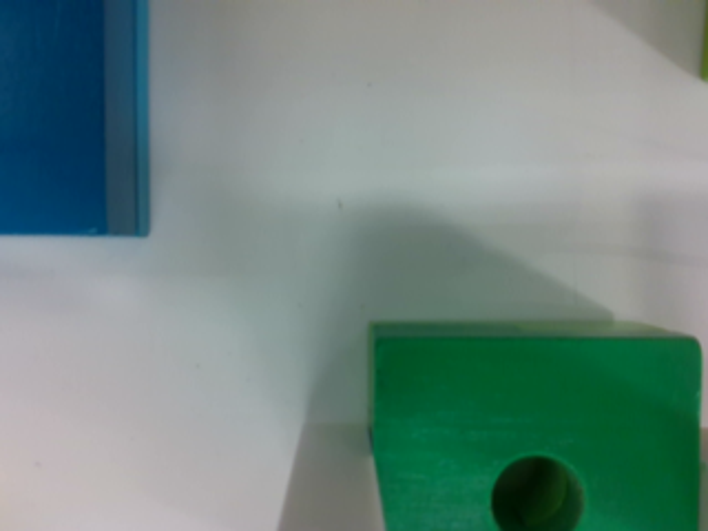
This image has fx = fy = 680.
Operator: Camera distance of the point at column 167, row 100 (centimeters)?
Robot: 14.9 centimeters
Operator: how far away is the point at column 275, row 275 from the camera in this shot
Measure in centimeters.
Robot: 15.2 centimeters
Operator: the depth at the point at column 494, row 32 (centimeters)?
Robot: 15.1 centimeters
Operator: The point at column 613, row 445 or the point at column 288, row 315, farther from camera?
Robot: the point at column 288, row 315
Operator: Tell me how far into the scene the point at column 328, row 25 sits, measured from the camera. Measure in centimeters.
Robot: 15.0 centimeters
Operator: what is distance of the point at column 538, row 54 to the camera
Measure in centimeters.
Robot: 15.2 centimeters
Operator: What is the direct line distance between the point at column 328, row 25 and the point at column 167, row 100 (centimeters)?
Robot: 3.9 centimeters
